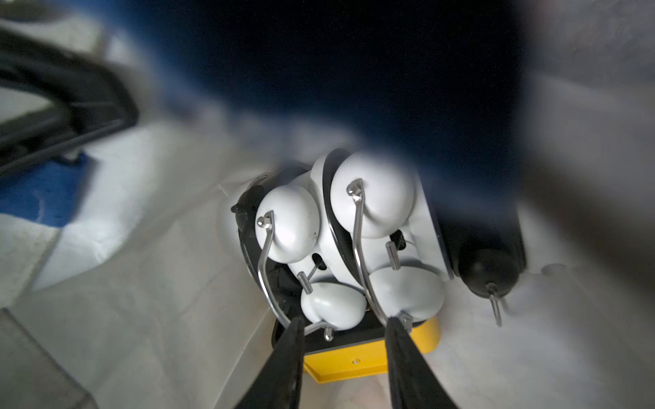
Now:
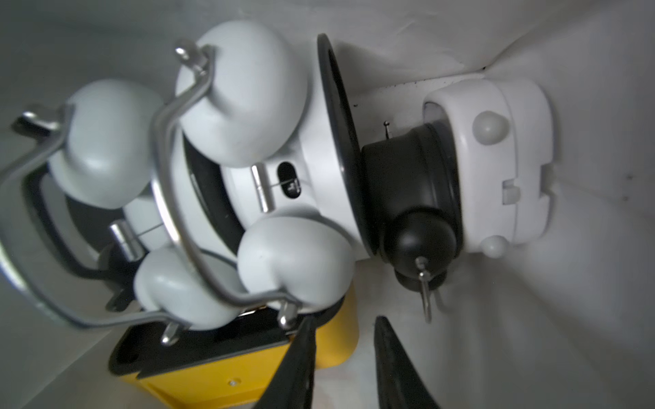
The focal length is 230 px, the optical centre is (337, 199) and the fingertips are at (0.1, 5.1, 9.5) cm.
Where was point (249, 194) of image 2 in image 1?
[373, 251]
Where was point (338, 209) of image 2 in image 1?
[433, 259]
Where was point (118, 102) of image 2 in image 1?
[296, 206]
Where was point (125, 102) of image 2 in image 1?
[299, 205]
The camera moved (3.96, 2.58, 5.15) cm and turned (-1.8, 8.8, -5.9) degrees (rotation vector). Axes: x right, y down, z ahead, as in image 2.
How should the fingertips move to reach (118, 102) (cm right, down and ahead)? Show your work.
Same point in image 1: (296, 206)
Lens distortion: small
Corrected for the turn = (296, 206) rotated by (1.8, -8.8, 5.9) degrees = (258, 193)
Shift in x = 258 - 118 = 140 px
Pixels from centre = 258 - 337 = -79 px
Depth = (focal length × move right - pixels from centre × move ahead) / shift = (230 × 3.96 - (-79) × 5.15) / 140 = (910.8 - (-406.85)) / 140 = 1317.65 / 140 = 9.4 cm
Right of the camera ≈ -9.1 cm
Down from the camera ≈ -3.7 cm
From the fingertips = (right, down, depth) - fingertips = (-9.1, -3.7, 9.4) - (0.1, 5.1, 9.5) = (-9.2, -8.8, -0.1) cm
Between the fingers? no
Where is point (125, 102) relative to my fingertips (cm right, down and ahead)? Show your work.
Same point in image 1: (299, 205)
Lens distortion: small
Corrected for the turn = (299, 205) rotated by (1.8, -8.8, 5.9) degrees = (261, 192)
Shift in x = 261 - 125 = 136 px
Pixels from centre = 261 - 337 = -76 px
Depth = (focal length × move right - pixels from centre × move ahead) / shift = (230 × 3.96 - (-76) × 5.15) / 136 = (910.8 - (-391.4)) / 136 = 1302.2 / 136 = 9.6 cm
Right of the camera ≈ -8.9 cm
Down from the camera ≈ -3.8 cm
From the fingertips = (right, down, depth) - fingertips = (-8.9, -3.8, 9.6) - (0.1, 5.1, 9.5) = (-9.0, -8.9, 0.1) cm
Between the fingers? no
